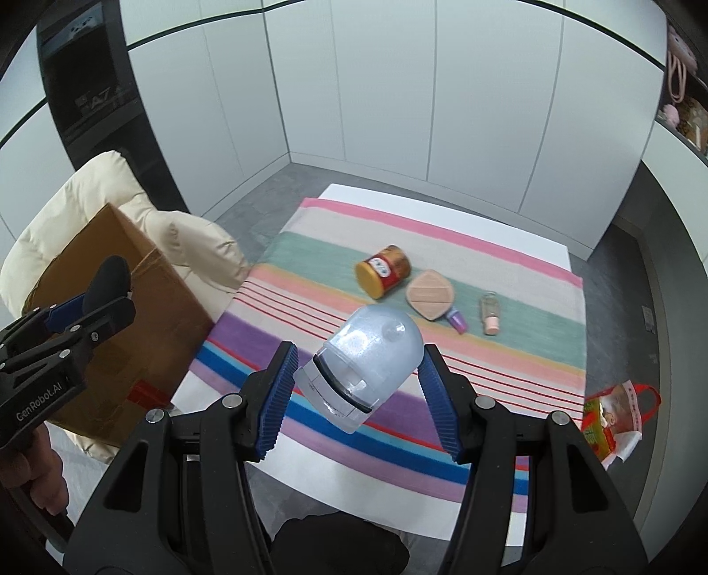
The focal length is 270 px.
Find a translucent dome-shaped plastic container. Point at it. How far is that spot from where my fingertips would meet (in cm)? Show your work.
Where the fingertips would meet: pixel (357, 354), depth ≈ 12.9 cm
Translucent dome-shaped plastic container: pixel (367, 358), depth ≈ 10.6 cm
Ahead = object depth − fingertip depth = 10.6 − 12.9 = -2.3 cm
Right of the fingertips ≈ 0.4 cm
Down from the fingertips ≈ -0.4 cm
Straight-line distance = √(ahead² + right² + down²) = √((-2.3)² + 0.4² + (-0.4)²) = 2.4 cm
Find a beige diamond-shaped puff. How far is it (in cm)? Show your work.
Pixel: (431, 293)
Opposite edges: (414, 278), (447, 311)
Size in the image = √((447 − 414)² + (311 − 278)²) = 47 px
Real size ≈ 6.4 cm
Distance = focal length × real size / size in the image = 270 × 6.4 / 47 = 36.8 cm
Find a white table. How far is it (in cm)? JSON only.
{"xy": [354, 192], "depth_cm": 57.3}
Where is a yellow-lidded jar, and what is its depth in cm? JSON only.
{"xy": [383, 270], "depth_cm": 36.6}
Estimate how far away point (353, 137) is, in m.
1.264
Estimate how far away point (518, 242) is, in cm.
45.7
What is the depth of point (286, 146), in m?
1.532
